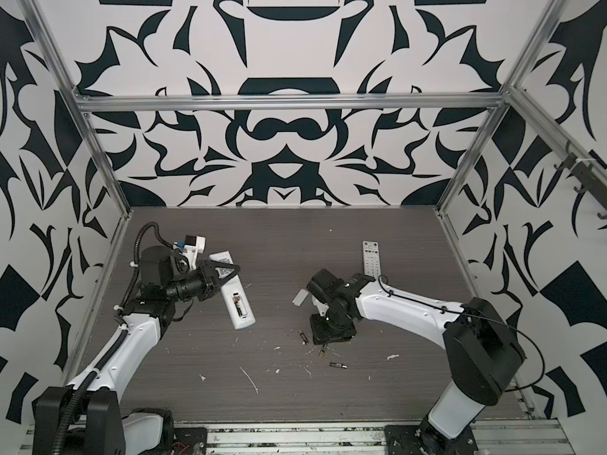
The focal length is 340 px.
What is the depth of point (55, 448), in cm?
36.5
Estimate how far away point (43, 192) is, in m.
0.84
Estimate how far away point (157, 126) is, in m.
1.02
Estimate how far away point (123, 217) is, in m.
1.27
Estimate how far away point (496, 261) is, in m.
1.00
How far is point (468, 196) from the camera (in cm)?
114.2
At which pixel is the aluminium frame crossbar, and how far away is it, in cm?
(83, 102), 93.9 cm
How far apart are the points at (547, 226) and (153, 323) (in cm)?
91.6
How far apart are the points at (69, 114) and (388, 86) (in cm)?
90.5
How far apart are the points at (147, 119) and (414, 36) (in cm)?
76.2
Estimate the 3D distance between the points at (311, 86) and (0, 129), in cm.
74.8
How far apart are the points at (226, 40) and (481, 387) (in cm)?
89.8
